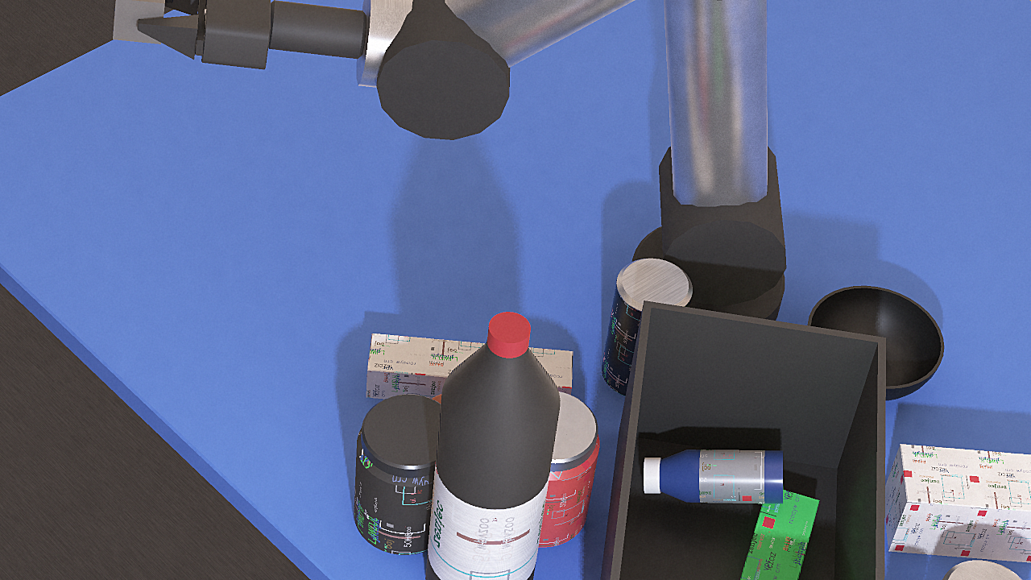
The physical width of the bottle at <718, 476> comes out to 0.04 meters.
A gripper closing on the jar at <397, 473> needs an opening of about 0.06 meters.
The distance from the bottle at <718, 476> to the jar at <397, 473> is 0.27 meters.
